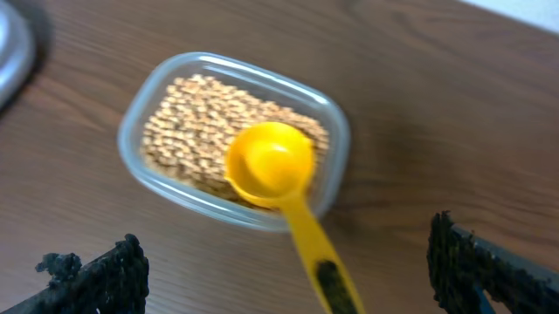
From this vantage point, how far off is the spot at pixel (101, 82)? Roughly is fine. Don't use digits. Two hundred ninety millimetres.
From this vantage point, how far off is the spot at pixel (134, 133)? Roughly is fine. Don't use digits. Two hundred four millimetres.
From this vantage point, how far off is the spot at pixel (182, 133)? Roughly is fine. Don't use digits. Two hundred twenty-four millimetres.
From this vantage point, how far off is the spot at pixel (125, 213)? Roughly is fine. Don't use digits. Two hundred forty-nine millimetres.
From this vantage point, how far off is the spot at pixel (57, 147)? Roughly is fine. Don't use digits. Two hundred sixty-two millimetres.
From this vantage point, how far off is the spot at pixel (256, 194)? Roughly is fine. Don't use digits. Two hundred nine millimetres.
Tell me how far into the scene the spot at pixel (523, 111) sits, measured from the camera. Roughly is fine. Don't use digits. Three hundred fifty-three millimetres.
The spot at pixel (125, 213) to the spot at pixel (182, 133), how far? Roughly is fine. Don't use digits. Ninety-four millimetres.
